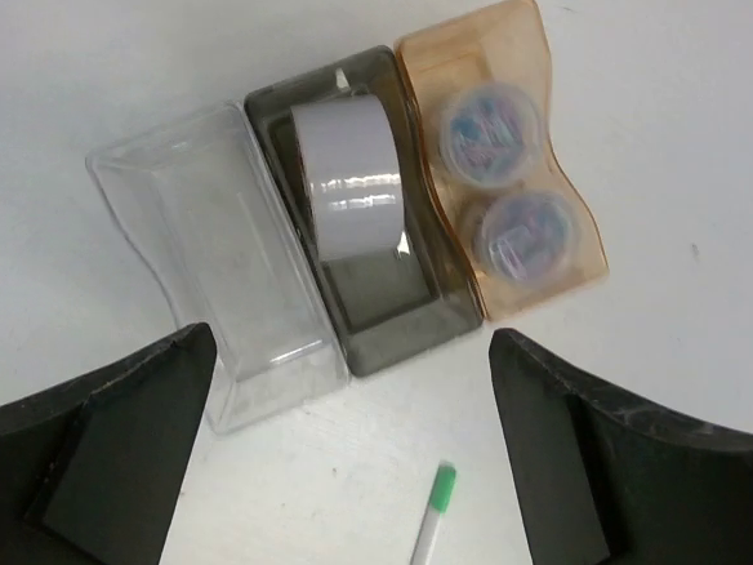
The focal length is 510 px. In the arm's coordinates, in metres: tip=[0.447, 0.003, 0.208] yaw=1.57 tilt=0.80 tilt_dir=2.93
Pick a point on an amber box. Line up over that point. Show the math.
Amber box: at (542, 47)
Where the gripper would land: (303, 277)
Offset right in the image ≈ 0.124 m
Offset up in the image ≈ 0.129 m
Image right, in the arm's axes = (cos(yaw), sin(yaw)) = (cos(1.57), sin(1.57)) = (0.001, 1.000)
Image up, in the arm's axes = (-sin(yaw), cos(yaw)) = (-1.000, 0.001)
Move = offset right × image right + offset up × image up = 0.124 × (0.001, 1.000) + 0.129 × (-1.000, 0.001) = (-0.129, 0.124) m
New position = tip + move = (0.447, 0.003) + (-0.129, 0.124) = (0.318, 0.127) m
Length of the move = √((-0.129)² + 0.124²) = 0.179 m
Lined up to begin with (within 0.02 m)? 0.179 ≥ 0.02, so no
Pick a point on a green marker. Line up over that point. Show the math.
Green marker: at (432, 521)
Where the gripper would land: (303, 277)
Offset right in the image ≈ 0.091 m
Offset up in the image ≈ -0.182 m
Image right, in the arm's axes = (cos(yaw), sin(yaw)) = (cos(1.57), sin(1.57)) = (0.001, 1.000)
Image up, in the arm's axes = (-sin(yaw), cos(yaw)) = (-1.000, 0.001)
Move = offset right × image right + offset up × image up = 0.091 × (0.001, 1.000) + (-0.182) × (-1.000, 0.001) = (0.182, 0.091) m
New position = tip + move = (0.447, 0.003) + (0.182, 0.091) = (0.629, 0.094) m
Length of the move = √(0.182² + 0.091²) = 0.203 m
Lined up to begin with (within 0.02 m)? 0.203 ≥ 0.02, so no
